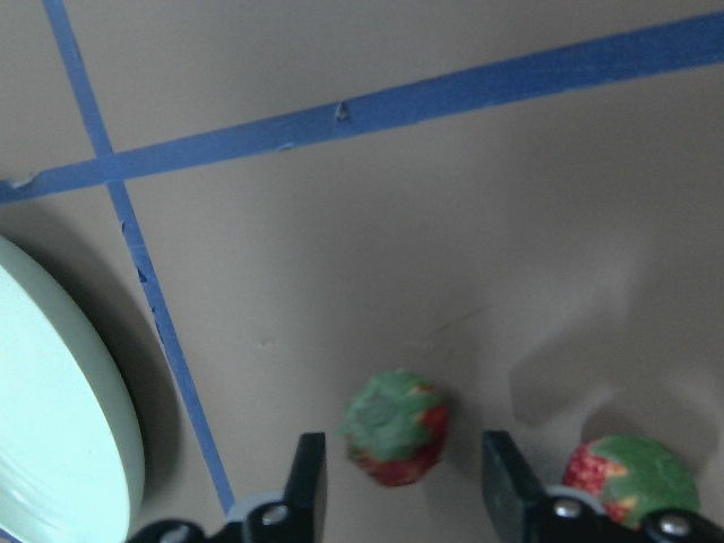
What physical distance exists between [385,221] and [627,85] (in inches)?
2.74

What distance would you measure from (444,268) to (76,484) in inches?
9.76

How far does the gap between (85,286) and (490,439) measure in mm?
178

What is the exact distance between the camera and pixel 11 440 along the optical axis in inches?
11.72

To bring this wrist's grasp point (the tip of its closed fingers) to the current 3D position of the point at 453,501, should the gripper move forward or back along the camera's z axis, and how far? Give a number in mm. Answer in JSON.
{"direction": "forward", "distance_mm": 21}

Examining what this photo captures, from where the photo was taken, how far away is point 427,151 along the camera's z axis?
14.1 centimetres

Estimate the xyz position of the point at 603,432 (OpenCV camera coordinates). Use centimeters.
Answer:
(6.8, 4.5, 14.9)

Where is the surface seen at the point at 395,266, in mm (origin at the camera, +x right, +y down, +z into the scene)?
(10, -2, 158)

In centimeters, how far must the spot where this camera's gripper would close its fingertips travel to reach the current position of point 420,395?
2.1

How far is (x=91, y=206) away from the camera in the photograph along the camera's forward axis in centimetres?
20.6

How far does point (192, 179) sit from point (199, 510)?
164mm

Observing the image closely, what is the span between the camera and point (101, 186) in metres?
0.200

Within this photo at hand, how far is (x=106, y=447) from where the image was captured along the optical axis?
10.05 inches

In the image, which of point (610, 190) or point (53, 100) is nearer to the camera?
point (610, 190)

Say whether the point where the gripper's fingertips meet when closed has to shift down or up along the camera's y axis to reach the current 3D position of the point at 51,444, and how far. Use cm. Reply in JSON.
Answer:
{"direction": "down", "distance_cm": 3.3}

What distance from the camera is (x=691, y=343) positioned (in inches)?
5.12

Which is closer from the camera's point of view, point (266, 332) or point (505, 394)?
point (505, 394)

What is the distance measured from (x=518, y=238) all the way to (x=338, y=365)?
0.077m

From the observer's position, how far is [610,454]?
5.20 inches

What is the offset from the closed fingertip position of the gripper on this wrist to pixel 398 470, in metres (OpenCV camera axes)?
(-0.002, 0.001, -0.004)

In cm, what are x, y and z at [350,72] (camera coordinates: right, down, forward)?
(-0.4, -5.4, 14.2)

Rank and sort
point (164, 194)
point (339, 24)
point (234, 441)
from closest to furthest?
point (339, 24), point (164, 194), point (234, 441)

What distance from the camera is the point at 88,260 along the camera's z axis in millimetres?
219

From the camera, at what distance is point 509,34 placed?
123mm

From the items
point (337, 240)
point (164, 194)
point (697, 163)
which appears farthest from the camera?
point (164, 194)

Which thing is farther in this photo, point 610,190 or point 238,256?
point 238,256
